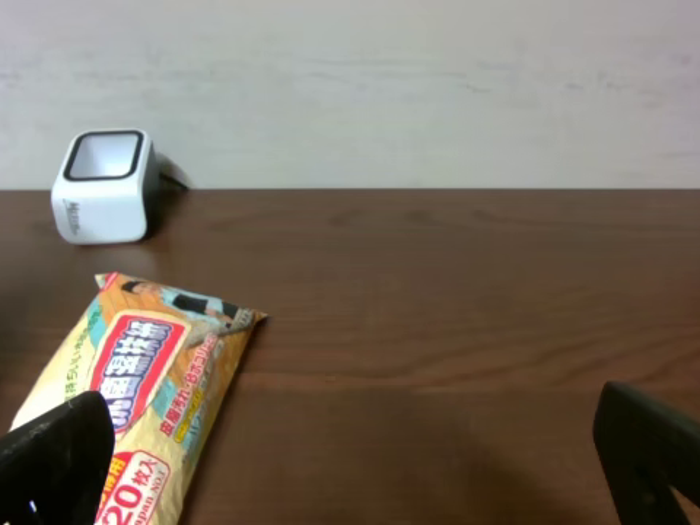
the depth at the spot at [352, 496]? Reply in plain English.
The z-distance from the camera to the spot at [352, 496] is 9.8 in.

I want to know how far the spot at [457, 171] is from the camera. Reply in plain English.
The picture puts the spot at [457, 171] at a depth of 23.7 in.

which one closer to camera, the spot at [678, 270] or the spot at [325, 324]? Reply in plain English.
Out of the spot at [678, 270] and the spot at [325, 324], closest to the camera is the spot at [325, 324].

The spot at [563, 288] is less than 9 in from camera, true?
nope

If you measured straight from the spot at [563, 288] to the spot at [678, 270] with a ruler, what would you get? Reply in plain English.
The spot at [563, 288] and the spot at [678, 270] are 4.9 in apart.

